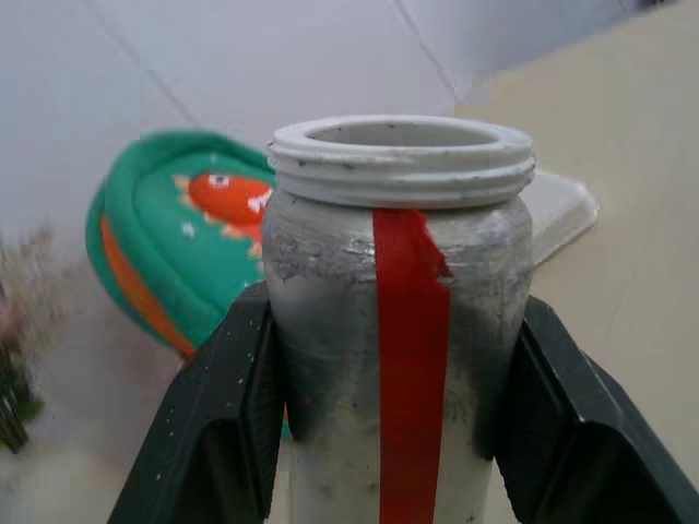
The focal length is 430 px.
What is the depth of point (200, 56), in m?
0.519
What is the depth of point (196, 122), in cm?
51.7
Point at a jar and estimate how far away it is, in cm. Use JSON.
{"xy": [398, 329], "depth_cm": 6.1}
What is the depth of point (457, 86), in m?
0.702
